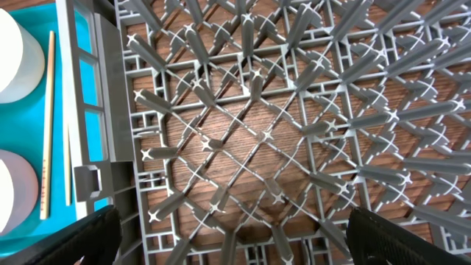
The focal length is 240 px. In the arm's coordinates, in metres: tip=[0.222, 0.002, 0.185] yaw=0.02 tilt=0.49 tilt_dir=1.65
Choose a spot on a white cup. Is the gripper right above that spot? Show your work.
White cup: at (22, 55)
Spot straight below the gripper: (239, 170)
Gap right in the image ≈ -0.244 m
Gap up in the image ≈ 0.129 m
Image right, in the arm's axes = (cos(yaw), sin(yaw)) = (cos(0.02), sin(0.02)) = (1.000, 0.020)
Image up, in the arm's axes = (-sin(yaw), cos(yaw)) = (-0.020, 1.000)
Move = gap right × image right + gap up × image up = -0.244 × (1.000, 0.020) + 0.129 × (-0.020, 1.000) = (-0.247, 0.124) m
Target = tip + move = (0.222, 0.002) + (-0.247, 0.124) = (-0.025, 0.126) m
Distance to move = √((-0.247)² + 0.124²) = 0.276 m
Lined up (within 0.02 m)? 0.276 ≥ 0.02, so no
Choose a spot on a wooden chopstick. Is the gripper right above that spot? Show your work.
Wooden chopstick: at (49, 78)
Spot straight below the gripper: (239, 170)
Gap right in the image ≈ -0.245 m
Gap up in the image ≈ 0.114 m
Image right, in the arm's axes = (cos(yaw), sin(yaw)) = (cos(0.02), sin(0.02)) = (1.000, 0.020)
Image up, in the arm's axes = (-sin(yaw), cos(yaw)) = (-0.020, 1.000)
Move = gap right × image right + gap up × image up = -0.245 × (1.000, 0.020) + 0.114 × (-0.020, 1.000) = (-0.247, 0.109) m
Target = tip + move = (0.222, 0.002) + (-0.247, 0.109) = (-0.025, 0.111) m
Distance to move = √((-0.247)² + 0.109²) = 0.270 m
Lined up (within 0.02 m)? 0.270 ≥ 0.02, so no
